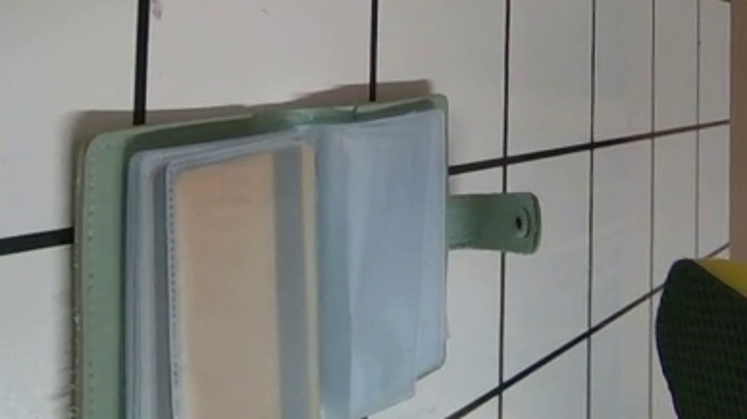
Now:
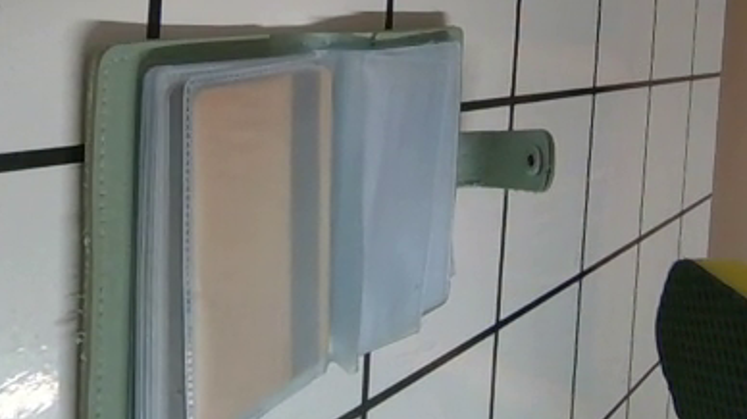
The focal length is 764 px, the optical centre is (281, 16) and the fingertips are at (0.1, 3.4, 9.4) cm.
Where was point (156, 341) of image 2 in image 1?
[146, 413]
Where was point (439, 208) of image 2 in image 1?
[430, 272]
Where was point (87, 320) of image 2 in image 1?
[79, 394]
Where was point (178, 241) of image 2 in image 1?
[164, 315]
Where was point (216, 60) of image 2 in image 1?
[198, 142]
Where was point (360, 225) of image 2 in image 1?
[348, 293]
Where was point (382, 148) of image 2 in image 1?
[366, 217]
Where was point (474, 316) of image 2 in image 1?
[476, 378]
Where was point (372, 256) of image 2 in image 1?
[361, 322]
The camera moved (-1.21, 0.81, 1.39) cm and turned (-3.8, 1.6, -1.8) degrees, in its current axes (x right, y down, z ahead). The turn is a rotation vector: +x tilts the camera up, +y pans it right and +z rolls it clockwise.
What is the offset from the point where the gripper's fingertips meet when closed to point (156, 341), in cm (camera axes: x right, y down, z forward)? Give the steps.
In image 1: (146, 413)
Lens distortion: small
With the camera's turn undone = (146, 413) rotated by (3.8, -1.6, 1.8) degrees = (117, 348)
Disparity in x = 117 - 156 = -39 px
Pixels from centre = 117 - 281 = -164 px
Depth = (focal length × move right - pixels from centre × move ahead) / disparity = (764 × (-1.21) - (-164) × 1.39) / (-39) = (-924.44 - (-227.96)) / (-39) = -696.48 / (-39) = 17.9 cm
Right of the camera = (x - centre x) × depth / focal length = (156 - 281) × 17.9 / 764 = -2.9 cm
Down from the camera = (y - centre y) × depth / focal length = (341 - 16) × 17.9 / 764 = 7.6 cm
Offset = (right, down, depth) - fingertips = (-2.9, 7.6, 17.9) - (0.1, 3.4, 9.4) = (-3.0, 4.2, 8.5) cm
Between the fingers? no
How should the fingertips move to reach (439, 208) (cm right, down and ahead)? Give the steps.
In image 1: (430, 272)
Lens distortion: small
With the camera's turn undone = (430, 272) rotated by (3.8, -1.6, 1.8) degrees = (398, 220)
Disparity in x = 398 - 439 = -41 px
Pixels from centre = 398 - 281 = 117 px
Depth = (focal length × move right - pixels from centre × move ahead) / disparity = (764 × (-1.21) - 117 × 1.39) / (-41) = (-924.44 - 162.63) / (-41) = -1087.07 / (-41) = 26.5 cm
Right of the camera = (x - centre x) × depth / focal length = (439 - 281) × 26.5 / 764 = 5.5 cm
Down from the camera = (y - centre y) × depth / focal length = (208 - 16) × 26.5 / 764 = 6.7 cm
Offset = (right, down, depth) - fingertips = (5.5, 6.7, 26.5) - (0.1, 3.4, 9.4) = (5.4, 3.3, 17.1) cm
Between the fingers? no
